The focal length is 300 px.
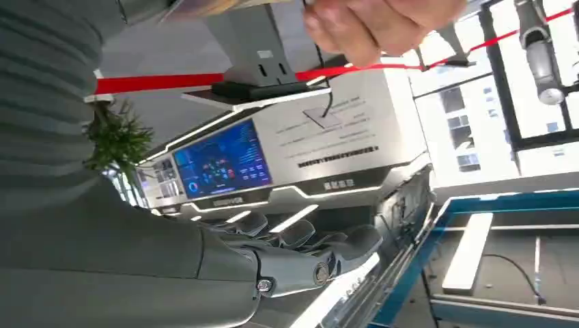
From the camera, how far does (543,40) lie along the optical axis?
135.6 centimetres

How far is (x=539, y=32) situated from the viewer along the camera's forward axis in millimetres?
1358
